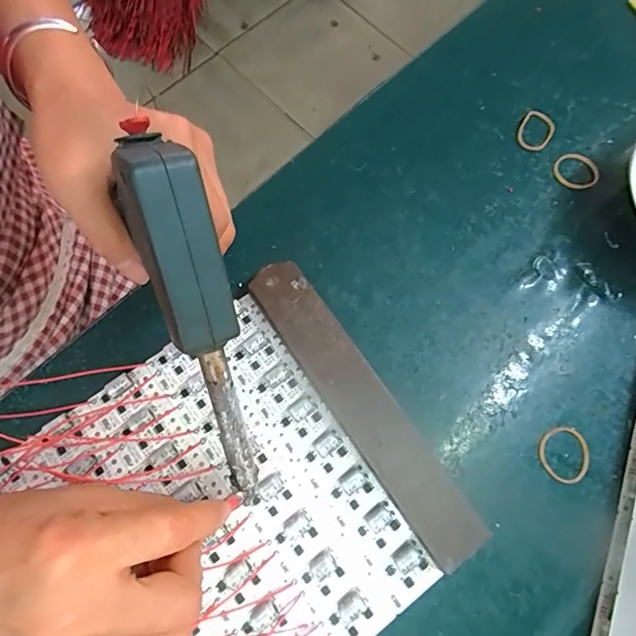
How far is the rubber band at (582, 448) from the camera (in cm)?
26.3
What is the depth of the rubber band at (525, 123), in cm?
32.0
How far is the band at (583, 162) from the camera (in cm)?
31.3
